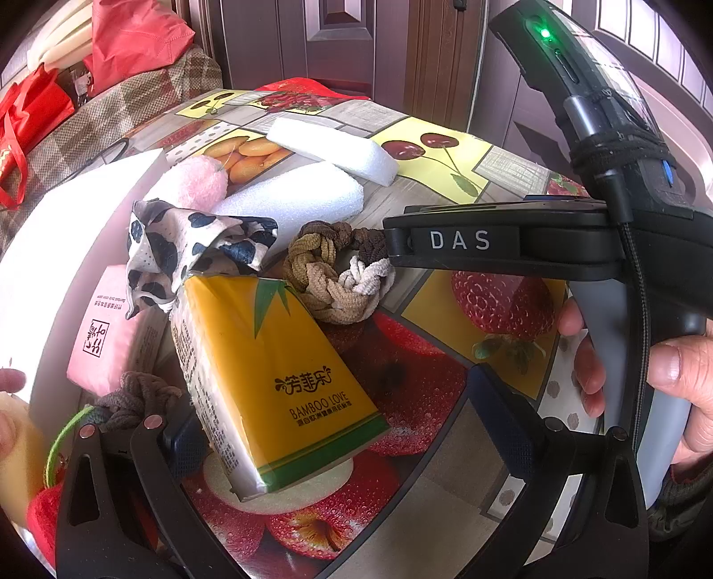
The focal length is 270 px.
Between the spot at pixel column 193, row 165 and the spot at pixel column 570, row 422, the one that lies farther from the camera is the spot at pixel column 193, row 165.
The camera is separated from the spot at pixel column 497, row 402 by 77 millimetres.
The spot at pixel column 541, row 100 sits 293 millimetres from the camera.
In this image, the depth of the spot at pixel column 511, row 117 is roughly 357 millimetres.
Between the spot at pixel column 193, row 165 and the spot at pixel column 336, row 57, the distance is 603 millimetres.
